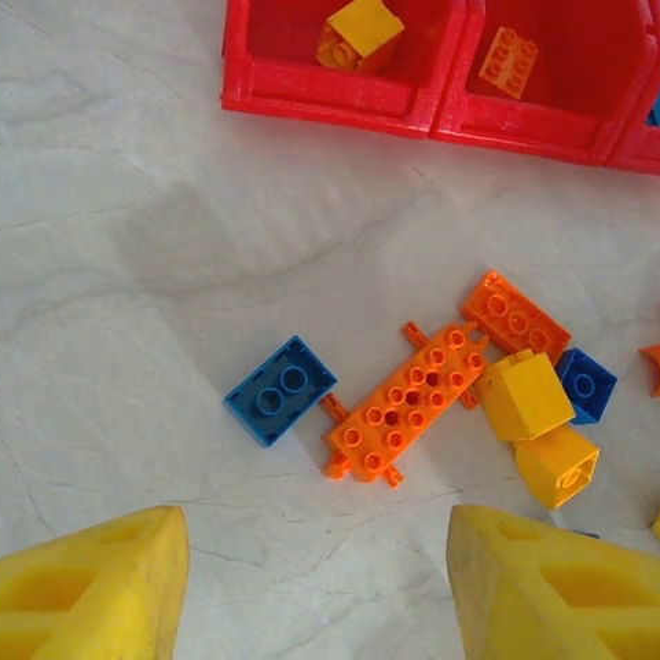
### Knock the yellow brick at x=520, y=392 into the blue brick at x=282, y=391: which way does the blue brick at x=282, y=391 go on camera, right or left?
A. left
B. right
A

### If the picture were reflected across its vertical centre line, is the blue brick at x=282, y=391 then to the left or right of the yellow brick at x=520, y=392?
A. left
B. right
B

